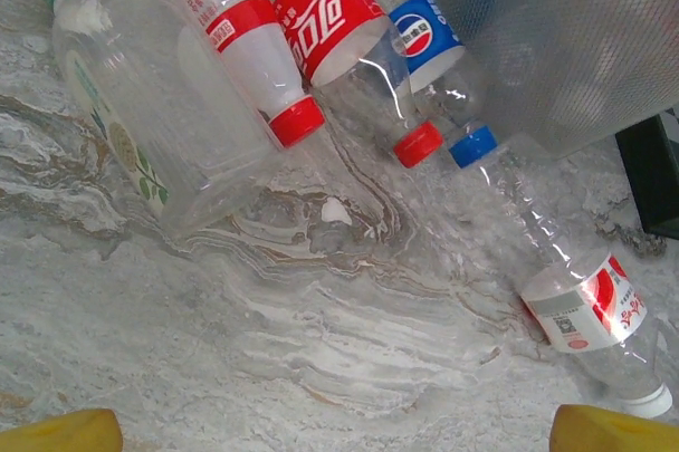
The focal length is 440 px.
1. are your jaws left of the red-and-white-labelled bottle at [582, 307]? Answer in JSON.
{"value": true}
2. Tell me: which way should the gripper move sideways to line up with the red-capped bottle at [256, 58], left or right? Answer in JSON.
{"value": "left"}
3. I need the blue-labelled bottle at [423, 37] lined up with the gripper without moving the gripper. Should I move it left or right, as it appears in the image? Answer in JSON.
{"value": "left"}
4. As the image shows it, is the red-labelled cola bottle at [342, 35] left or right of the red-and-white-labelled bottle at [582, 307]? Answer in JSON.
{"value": "left"}
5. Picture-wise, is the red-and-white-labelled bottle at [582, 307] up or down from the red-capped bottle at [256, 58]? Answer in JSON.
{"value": "down"}
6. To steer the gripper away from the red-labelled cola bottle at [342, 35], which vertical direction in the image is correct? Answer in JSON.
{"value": "down"}
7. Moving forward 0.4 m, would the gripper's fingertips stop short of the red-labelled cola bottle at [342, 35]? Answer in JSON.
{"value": false}
